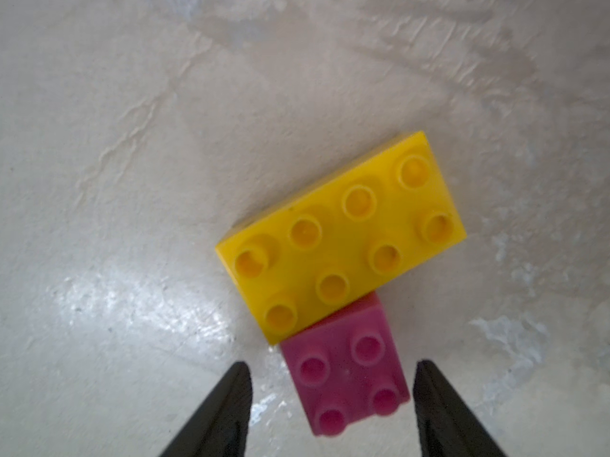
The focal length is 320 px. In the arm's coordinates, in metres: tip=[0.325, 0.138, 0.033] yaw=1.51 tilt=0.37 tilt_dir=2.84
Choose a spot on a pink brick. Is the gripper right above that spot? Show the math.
Pink brick: at (347, 378)
Spot straight below the gripper: (334, 383)
Offset right in the image ~ 0.003 m
Offset up in the image ~ 0.002 m
Image right, in the arm's axes = (cos(yaw), sin(yaw)) = (cos(1.51), sin(1.51)) = (0.061, 0.998)
Image up, in the arm's axes = (-sin(yaw), cos(yaw)) = (-0.998, 0.061)
Move = offset right * image right + offset up * image up = 0.003 * (0.061, 0.998) + 0.002 * (-0.998, 0.061) = (-0.002, 0.003) m
New position = tip + move = (0.325, 0.138) + (-0.002, 0.003) = (0.323, 0.141) m
Distance to move = sqrt((-0.002)**2 + 0.003**2) = 0.004 m
Lined up (within 0.02 m)? 0.004 < 0.02, so yes
